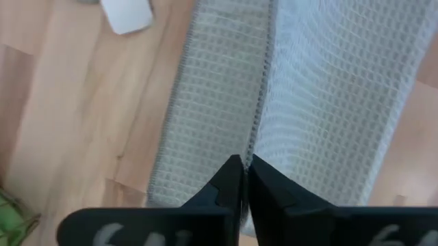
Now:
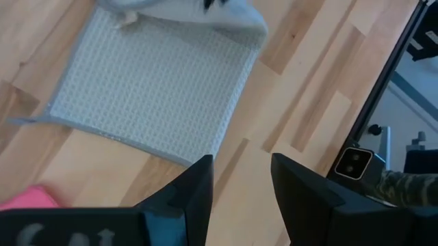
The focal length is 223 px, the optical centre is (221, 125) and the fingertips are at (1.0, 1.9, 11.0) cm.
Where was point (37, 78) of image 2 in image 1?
[136, 170]
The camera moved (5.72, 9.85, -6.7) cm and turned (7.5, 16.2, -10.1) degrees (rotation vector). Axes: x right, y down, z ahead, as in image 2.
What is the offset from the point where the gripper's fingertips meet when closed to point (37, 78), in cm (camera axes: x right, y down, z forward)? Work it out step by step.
Same point in image 1: (136, 170)
Lens distortion: small
With the camera's turn undone = (136, 170) rotated by (-7.5, -16.2, 10.1) degrees = (36, 187)
Disparity in y = 187 − 78 = 109 px
Pixels from centre = 187 − 125 = 62 px
Depth = (focal length × move down − pixels from centre × move ahead) / disparity = (223 × 9.85 − 62 × (-6.7)) / 109 = (2196.55 − (-415.4)) / 109 = 2611.95 / 109 = 24.0 cm
Right of the camera ≈ -20.1 cm
Down from the camera ≈ -5.1 cm
Offset = (right, down, depth) − fingertips = (-20.1, -5.1, 24.0) − (1.0, 1.9, 11.0) = (-21.1, -7.0, 13.0) cm
Would the fingertips close on that exact spot? no
